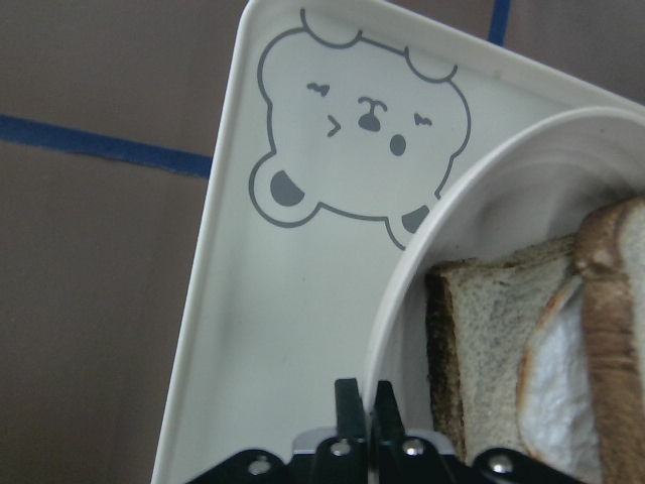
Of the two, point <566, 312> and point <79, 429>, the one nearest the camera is point <566, 312>.
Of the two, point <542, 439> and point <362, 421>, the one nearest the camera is point <362, 421>.
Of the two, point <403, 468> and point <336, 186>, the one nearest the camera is point <403, 468>.
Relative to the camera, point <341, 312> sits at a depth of 9.1 inches.
